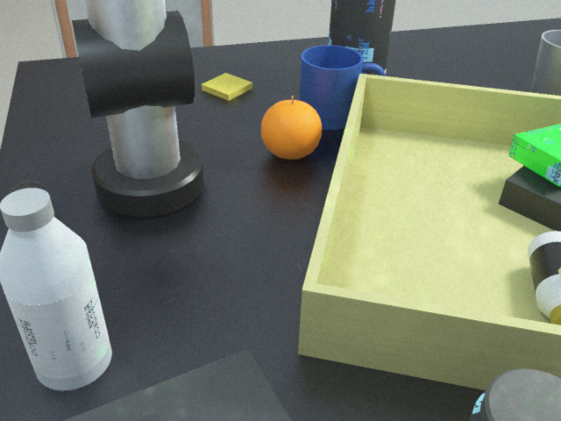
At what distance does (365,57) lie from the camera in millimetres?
796

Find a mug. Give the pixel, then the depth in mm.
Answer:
(331, 82), 730 mm

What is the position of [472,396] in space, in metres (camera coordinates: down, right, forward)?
(0.145, 0.150, 0.444)

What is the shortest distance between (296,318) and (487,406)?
21.6 cm

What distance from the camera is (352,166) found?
0.696 m

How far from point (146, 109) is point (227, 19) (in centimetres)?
333.0

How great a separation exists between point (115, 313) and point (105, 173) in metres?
0.177

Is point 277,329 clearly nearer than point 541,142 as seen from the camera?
Yes

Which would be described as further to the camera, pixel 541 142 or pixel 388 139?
pixel 388 139

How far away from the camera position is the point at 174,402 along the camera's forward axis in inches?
16.57

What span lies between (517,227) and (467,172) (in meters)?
0.108

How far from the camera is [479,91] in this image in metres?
0.709

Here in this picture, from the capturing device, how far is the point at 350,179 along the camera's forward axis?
0.673m

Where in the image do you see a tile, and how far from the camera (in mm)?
(227,86), 850 mm

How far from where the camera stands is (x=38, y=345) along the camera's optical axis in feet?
1.340

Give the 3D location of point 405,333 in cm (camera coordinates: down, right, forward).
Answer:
(9.3, 9.4, 43.1)

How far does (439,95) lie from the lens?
2.372 ft

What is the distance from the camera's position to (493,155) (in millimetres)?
723
